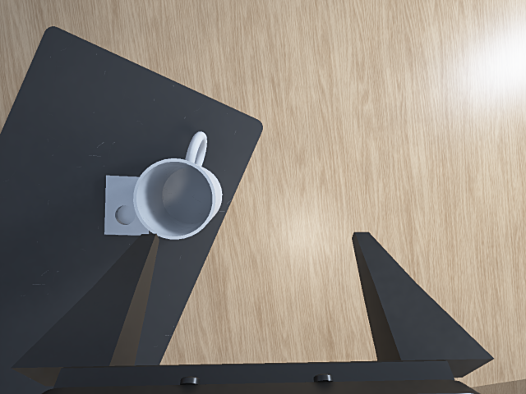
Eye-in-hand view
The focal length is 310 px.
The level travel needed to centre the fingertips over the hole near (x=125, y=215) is 154 millimeters.
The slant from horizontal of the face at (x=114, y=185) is 0 degrees.
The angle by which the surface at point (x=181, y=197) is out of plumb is 90 degrees.
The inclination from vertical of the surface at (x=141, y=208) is 1 degree.
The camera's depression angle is 85 degrees.
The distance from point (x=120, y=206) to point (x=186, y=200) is 83 millimeters.
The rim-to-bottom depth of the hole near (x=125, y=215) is 8 millimeters.
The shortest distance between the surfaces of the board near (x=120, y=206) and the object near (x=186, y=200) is 11 millimeters.
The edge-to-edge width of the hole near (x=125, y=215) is 25 millimeters.
